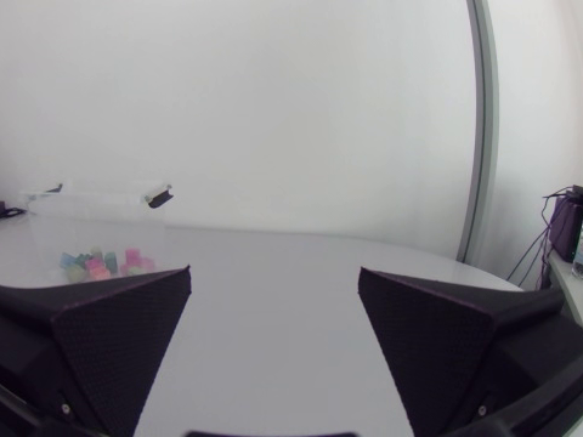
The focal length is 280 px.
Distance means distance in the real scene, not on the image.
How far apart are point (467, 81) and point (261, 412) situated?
1.06m

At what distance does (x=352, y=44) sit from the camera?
69.0 centimetres

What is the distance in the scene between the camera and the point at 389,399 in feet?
0.80

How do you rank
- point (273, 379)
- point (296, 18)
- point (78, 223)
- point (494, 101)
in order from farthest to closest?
point (296, 18) → point (494, 101) → point (78, 223) → point (273, 379)

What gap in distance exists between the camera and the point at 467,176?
832 millimetres

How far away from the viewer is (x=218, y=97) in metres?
0.70

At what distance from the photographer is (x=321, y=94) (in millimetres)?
727

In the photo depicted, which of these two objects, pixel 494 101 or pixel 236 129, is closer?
pixel 494 101

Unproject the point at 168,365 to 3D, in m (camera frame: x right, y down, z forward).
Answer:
(-0.143, 0.178, 0.271)

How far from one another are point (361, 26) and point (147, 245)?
2.687ft

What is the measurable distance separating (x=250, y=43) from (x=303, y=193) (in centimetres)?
47.0

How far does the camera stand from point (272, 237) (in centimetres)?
76.9

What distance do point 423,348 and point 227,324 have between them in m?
0.36

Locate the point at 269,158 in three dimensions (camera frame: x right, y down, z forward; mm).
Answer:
(-63, -169, 765)

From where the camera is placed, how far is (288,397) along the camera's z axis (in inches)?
9.91

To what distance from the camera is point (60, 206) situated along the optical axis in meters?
0.33

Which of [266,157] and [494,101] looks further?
[266,157]

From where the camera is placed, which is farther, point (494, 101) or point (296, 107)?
point (296, 107)

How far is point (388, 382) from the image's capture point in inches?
10.65

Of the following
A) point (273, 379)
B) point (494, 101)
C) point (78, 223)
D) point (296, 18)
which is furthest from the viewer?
point (296, 18)

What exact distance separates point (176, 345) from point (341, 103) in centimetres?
71.8

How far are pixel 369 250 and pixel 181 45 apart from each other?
79.2 centimetres

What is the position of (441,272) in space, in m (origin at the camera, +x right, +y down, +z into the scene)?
(0.354, 0.130, 0.576)
